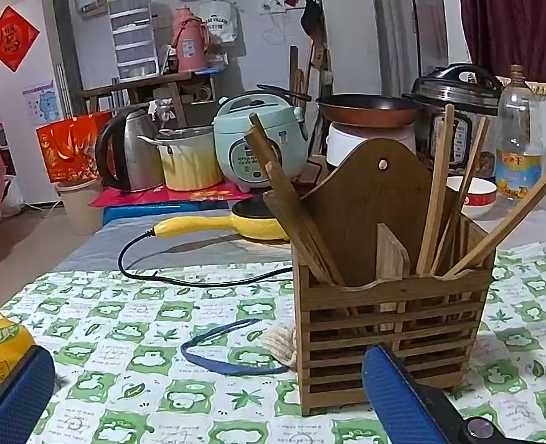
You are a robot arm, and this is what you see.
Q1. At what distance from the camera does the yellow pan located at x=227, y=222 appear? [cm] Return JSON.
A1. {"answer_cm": 65.1}

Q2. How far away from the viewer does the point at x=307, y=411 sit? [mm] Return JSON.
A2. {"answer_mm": 275}

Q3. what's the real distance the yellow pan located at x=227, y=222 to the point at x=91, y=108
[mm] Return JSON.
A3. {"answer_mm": 1711}

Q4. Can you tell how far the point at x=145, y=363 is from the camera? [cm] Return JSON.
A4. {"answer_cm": 33.5}

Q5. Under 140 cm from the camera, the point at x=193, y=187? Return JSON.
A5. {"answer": true}

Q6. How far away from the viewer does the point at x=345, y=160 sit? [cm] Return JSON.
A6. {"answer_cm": 27.4}

